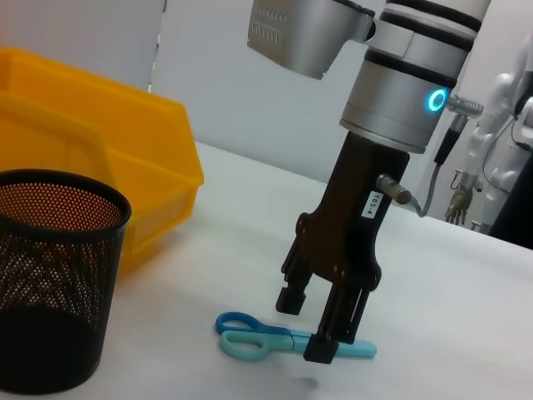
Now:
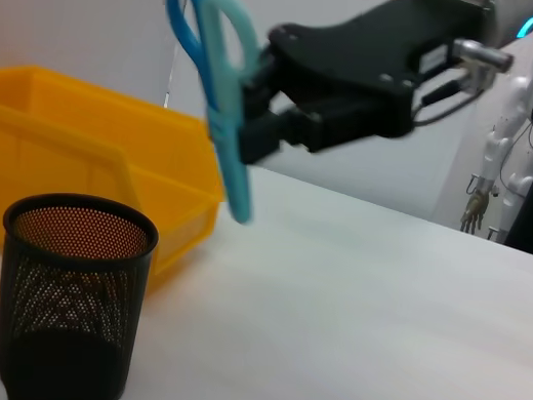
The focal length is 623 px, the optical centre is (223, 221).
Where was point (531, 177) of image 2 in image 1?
[515, 172]
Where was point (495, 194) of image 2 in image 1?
[479, 189]
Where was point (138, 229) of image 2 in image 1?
[113, 205]
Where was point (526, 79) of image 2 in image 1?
[510, 76]
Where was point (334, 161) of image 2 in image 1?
[316, 150]
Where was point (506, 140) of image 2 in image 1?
[490, 135]
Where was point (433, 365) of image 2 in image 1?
[406, 345]
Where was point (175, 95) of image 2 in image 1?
[158, 84]
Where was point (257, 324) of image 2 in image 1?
[234, 305]
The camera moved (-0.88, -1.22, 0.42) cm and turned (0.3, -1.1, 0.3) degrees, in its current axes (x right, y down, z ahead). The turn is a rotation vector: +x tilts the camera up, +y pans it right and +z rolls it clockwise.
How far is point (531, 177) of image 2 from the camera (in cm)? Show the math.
In image 1: (515, 172)
Lens distortion: small
Corrected for the turn = (515, 172) rotated by (-0.3, 1.1, -0.3) degrees = (529, 173)
Parallax in y = 173 - 177 = -4 px, too small to triangulate
Estimated depth ≈ 190.6 cm
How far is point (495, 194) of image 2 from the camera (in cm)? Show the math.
In image 1: (479, 189)
Lens distortion: small
Corrected for the turn = (479, 189) rotated by (-0.3, 1.1, -0.3) degrees = (493, 191)
Parallax in y = 191 - 194 = -3 px, too small to triangulate
Estimated depth ≈ 235.2 cm
